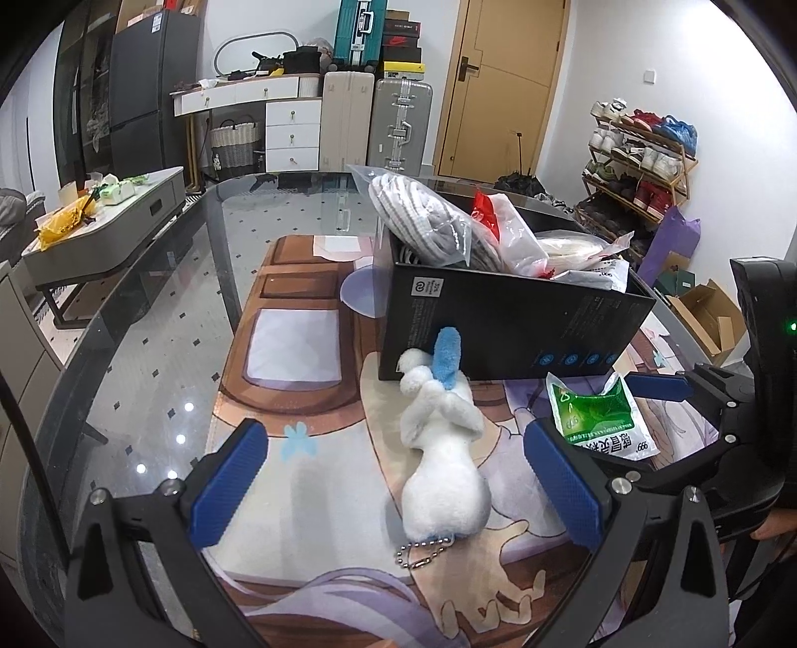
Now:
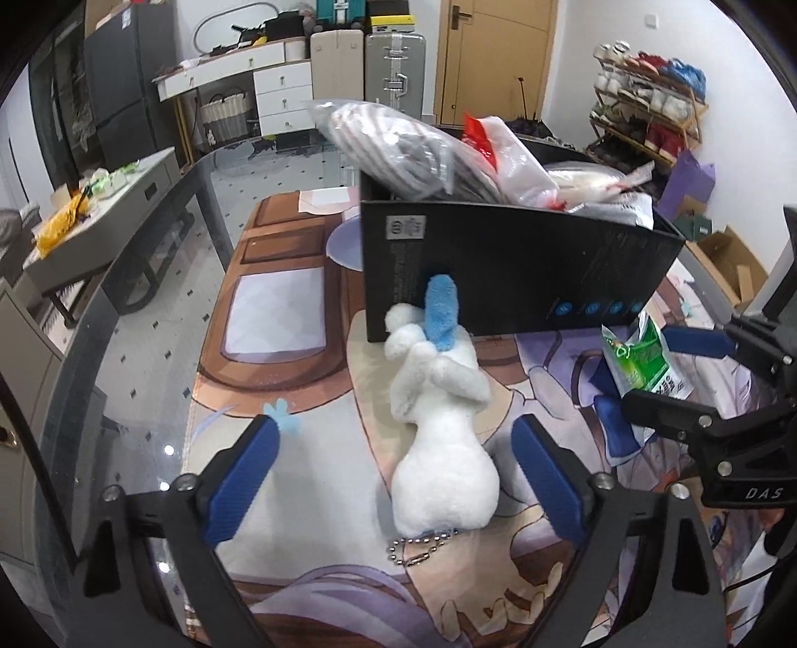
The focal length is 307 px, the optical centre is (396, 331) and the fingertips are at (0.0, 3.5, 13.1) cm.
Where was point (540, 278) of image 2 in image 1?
[528, 333]
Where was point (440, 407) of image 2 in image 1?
[444, 434]
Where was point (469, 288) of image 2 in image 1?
[470, 340]
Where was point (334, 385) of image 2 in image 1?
[348, 414]
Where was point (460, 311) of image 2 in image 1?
[461, 358]
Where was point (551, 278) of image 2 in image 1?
[537, 334]
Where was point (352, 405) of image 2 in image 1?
[365, 432]
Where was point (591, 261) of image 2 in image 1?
[571, 320]
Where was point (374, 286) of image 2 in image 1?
[393, 332]
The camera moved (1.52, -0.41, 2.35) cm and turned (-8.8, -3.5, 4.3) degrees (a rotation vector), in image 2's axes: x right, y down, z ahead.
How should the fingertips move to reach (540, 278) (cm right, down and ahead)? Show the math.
Same point in image 1: (528, 333)
Lens distortion: too large to triangulate
Depth ~ 12.4 cm
Right of the camera ~ 6.4 cm
Down from the camera ~ -2.3 cm
Offset = (right, down, depth) - fingertips = (6.4, -2.3, 12.4) - (0.0, 3.5, 13.1) = (6.4, -5.8, -0.7) cm
Would the fingertips close on that exact spot? no
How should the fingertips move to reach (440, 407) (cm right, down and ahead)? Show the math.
Same point in image 1: (444, 434)
Lens distortion: small
With the camera's turn undone = (444, 434) rotated by (8.8, 3.5, -4.3) degrees = (467, 380)
Parallax in x = 467 - 440 = 27 px
Pixels from centre = 467 - 396 = 71 px
Depth = (focal length * move right - pixels from centre * move ahead) / parallax = (307 * 1.52 - 71 * 2.35) / 27 = (466.64 - 166.85) / 27 = 299.79 / 27 = 11.1 cm
Right of the camera = (x - centre x) * depth / focal length = (440 - 396) * 11.1 / 307 = 1.6 cm
Down from the camera = (y - centre y) * depth / focal length = (407 - 331) * 11.1 / 307 = 2.7 cm
Offset = (right, down, depth) - fingertips = (1.6, 2.7, 11.1) - (0.0, 3.5, 13.1) = (1.6, -0.8, -2.0) cm
Would the fingertips close on that exact spot? maybe
